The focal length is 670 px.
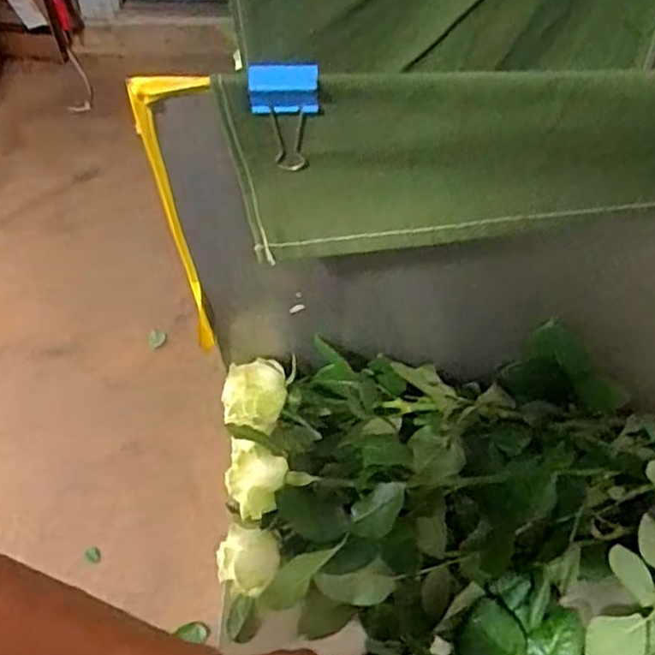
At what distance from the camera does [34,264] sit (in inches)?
61.54

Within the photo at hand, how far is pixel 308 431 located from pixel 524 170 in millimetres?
300

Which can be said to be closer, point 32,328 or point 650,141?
point 650,141

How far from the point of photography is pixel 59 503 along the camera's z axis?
1.310m

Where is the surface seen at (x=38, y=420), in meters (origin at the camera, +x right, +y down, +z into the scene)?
(-0.592, 0.191, 1.382)

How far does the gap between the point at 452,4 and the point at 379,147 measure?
35.5 cm

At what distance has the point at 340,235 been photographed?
1.238 feet

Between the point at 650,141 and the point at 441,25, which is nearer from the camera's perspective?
the point at 650,141

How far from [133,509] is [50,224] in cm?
73.7

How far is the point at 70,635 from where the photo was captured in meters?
0.383

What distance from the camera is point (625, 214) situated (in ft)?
1.235

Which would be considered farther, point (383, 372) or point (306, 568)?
point (383, 372)

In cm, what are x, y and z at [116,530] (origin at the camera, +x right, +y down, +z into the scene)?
(-40.9, 39.4, 131.2)

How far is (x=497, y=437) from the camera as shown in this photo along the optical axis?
56.3cm

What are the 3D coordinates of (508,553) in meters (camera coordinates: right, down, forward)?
(0.145, 0.182, 0.545)

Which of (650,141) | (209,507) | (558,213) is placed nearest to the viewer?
(650,141)

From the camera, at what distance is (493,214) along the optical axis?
14.82 inches

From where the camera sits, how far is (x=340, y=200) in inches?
14.41

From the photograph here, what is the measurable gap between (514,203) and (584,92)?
0.069 metres

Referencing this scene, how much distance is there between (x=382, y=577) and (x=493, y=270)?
252mm

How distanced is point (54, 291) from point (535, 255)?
134.4 centimetres

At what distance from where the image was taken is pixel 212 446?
136.0 centimetres

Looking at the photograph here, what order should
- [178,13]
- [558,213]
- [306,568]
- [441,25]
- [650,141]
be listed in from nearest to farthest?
1. [650,141]
2. [558,213]
3. [306,568]
4. [441,25]
5. [178,13]
